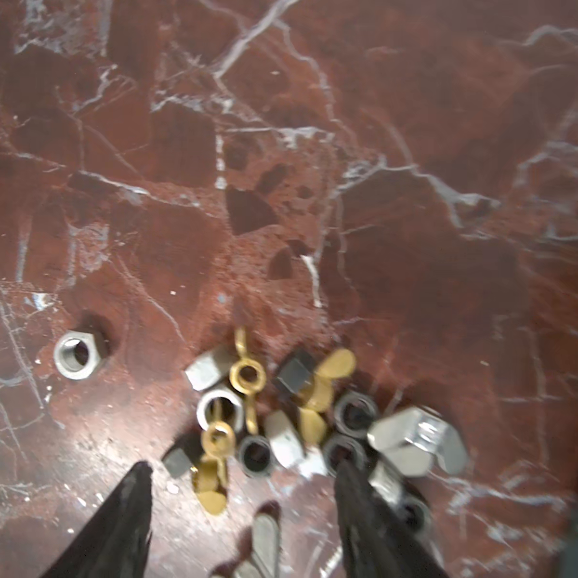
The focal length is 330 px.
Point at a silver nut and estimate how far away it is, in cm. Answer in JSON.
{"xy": [79, 354], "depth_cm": 18.4}
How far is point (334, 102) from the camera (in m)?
0.173
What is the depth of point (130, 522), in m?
0.077
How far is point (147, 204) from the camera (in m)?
0.182
